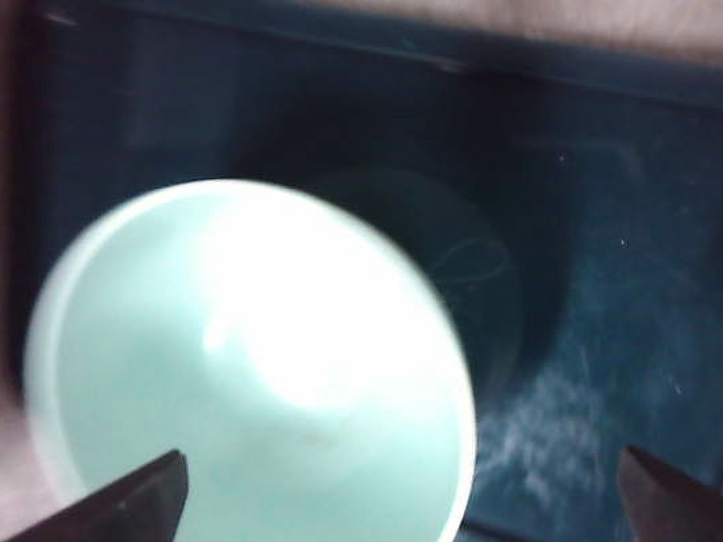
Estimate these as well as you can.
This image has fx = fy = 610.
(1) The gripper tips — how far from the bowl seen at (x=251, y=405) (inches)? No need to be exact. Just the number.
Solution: 4
